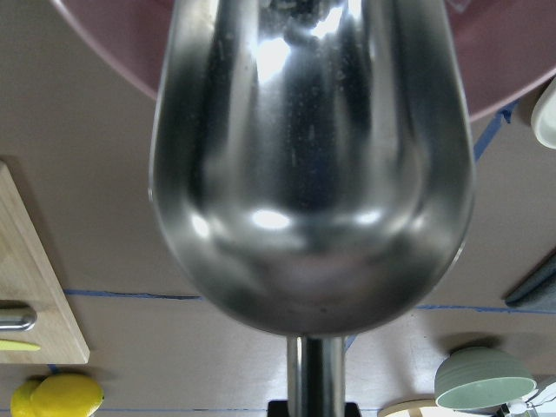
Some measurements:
Q1. Depth of the spot at pixel (304, 255) from the viewer? Answer in a sentence.
A1. It's roughly 104mm from the lens.

Q2. What is the depth value of the spot at pixel (440, 120)? Tell me briefly.
A2. Around 109mm.

Q3. does the camera sit more than 910mm from the spot at pixel (413, 367)
(yes/no)
A3. No

Q4. Of the spot at pixel (521, 356) and the spot at pixel (157, 201), which is a longer way from the camera? Answer in a sentence.
A4. The spot at pixel (521, 356) is the more distant one.

Q5. How far off is the spot at pixel (392, 139) from whoever took this picture? Tell me briefly.
A5. Looks like 105mm.

Q6. camera to the spot at pixel (218, 150) distance pls
Tell me briefly.
A6. 103mm.

Q7. How long would a straight line from the spot at pixel (413, 367) to the spot at pixel (392, 139) be? Tell me briefly.
A7. Roughly 611mm in a straight line.

